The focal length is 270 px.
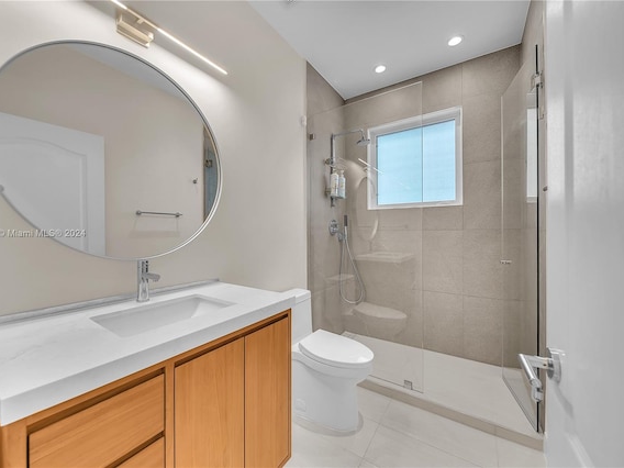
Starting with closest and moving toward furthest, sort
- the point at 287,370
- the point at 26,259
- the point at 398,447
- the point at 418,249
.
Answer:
1. the point at 26,259
2. the point at 287,370
3. the point at 398,447
4. the point at 418,249

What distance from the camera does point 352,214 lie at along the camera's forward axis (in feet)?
7.51

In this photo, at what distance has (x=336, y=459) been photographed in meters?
1.45

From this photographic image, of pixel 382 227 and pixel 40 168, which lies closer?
pixel 40 168

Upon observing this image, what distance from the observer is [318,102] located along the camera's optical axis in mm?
2495

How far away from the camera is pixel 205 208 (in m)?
1.45

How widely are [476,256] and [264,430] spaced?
7.05 ft

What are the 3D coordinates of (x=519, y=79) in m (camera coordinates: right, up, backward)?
(1.39, 1.05, -1.92)

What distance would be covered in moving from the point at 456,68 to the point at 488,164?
0.89 metres

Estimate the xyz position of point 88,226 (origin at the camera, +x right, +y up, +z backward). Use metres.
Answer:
(-0.88, 0.03, -1.01)

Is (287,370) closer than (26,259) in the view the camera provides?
No

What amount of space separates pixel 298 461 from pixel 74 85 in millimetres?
2015

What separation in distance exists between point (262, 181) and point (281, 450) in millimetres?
1500

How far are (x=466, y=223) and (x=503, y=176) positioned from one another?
0.46 meters

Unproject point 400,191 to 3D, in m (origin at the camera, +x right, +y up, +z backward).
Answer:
(0.67, 0.32, -2.11)

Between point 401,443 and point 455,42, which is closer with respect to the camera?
point 401,443

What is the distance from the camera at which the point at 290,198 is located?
217 cm

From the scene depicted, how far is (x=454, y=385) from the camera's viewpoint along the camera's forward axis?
207 centimetres

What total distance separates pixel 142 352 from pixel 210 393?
1.00 feet

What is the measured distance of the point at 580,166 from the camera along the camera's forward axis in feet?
1.55

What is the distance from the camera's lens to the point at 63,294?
3.07ft

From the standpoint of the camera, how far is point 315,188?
2.36m

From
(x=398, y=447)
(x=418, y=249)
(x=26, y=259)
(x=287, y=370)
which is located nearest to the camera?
(x=26, y=259)
